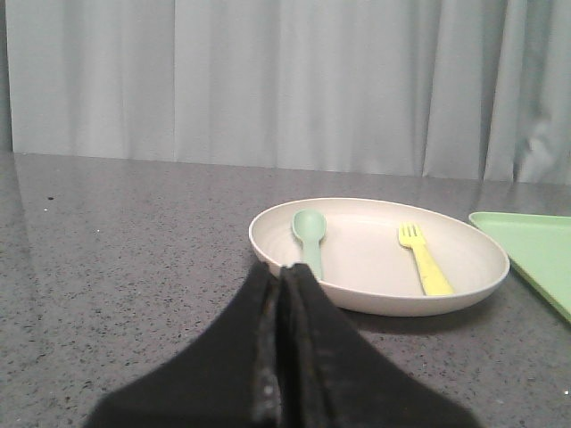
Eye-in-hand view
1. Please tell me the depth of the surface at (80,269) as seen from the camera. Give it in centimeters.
Close to 37.3 cm.
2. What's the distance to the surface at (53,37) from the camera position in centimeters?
73.3 cm, roughly.
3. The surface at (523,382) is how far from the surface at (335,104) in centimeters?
Approximately 55.7 cm.
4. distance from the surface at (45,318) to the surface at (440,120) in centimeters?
Straight line: 65.3 cm.
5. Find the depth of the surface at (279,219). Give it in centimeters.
45.5 cm from the camera.
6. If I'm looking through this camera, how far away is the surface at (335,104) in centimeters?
Depth: 75.0 cm.
